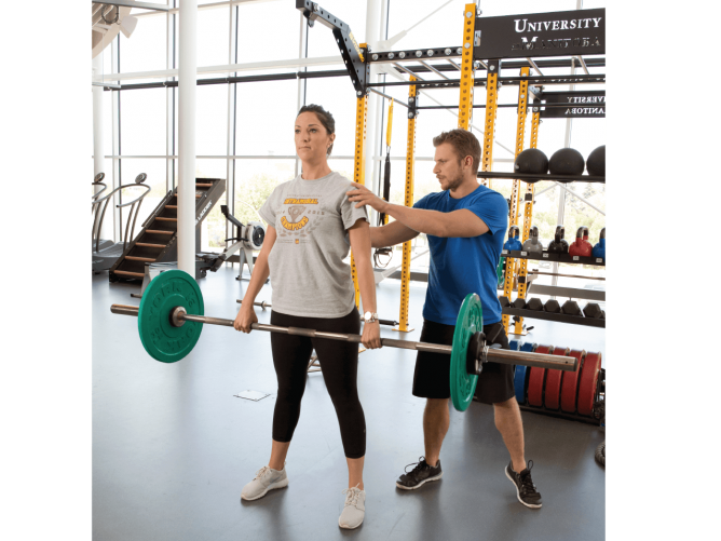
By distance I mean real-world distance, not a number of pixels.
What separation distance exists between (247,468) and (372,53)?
3.08m

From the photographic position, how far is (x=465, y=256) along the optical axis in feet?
7.14

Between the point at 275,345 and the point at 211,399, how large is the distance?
4.71 feet

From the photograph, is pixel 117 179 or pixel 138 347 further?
pixel 117 179

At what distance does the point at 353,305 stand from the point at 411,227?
340 mm

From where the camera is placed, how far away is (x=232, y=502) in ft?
7.22

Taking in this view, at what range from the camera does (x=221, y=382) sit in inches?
144

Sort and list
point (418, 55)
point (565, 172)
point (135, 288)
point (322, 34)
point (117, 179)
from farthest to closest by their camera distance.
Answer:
point (117, 179), point (322, 34), point (135, 288), point (418, 55), point (565, 172)

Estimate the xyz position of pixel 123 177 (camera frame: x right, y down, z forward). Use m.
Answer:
(-4.42, -1.73, 10.81)

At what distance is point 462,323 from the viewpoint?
67.9 inches

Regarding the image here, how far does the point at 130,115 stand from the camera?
10.7 m

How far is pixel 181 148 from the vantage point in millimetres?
5658

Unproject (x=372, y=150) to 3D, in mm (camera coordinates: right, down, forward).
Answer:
(174, -1691, 8307)

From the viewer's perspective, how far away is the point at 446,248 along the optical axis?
2231 millimetres

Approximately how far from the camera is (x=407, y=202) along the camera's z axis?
15.9 feet

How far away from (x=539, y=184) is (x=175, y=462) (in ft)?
21.4

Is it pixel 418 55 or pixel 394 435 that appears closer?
pixel 394 435

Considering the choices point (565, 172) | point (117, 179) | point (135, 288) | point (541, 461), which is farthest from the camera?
point (117, 179)

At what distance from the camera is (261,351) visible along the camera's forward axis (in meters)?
4.48

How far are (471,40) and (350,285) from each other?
7.20ft

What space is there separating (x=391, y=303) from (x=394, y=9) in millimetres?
4443

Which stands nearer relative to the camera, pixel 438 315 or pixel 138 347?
pixel 438 315

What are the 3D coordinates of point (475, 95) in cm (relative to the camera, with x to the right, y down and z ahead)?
(168, -256, 868)
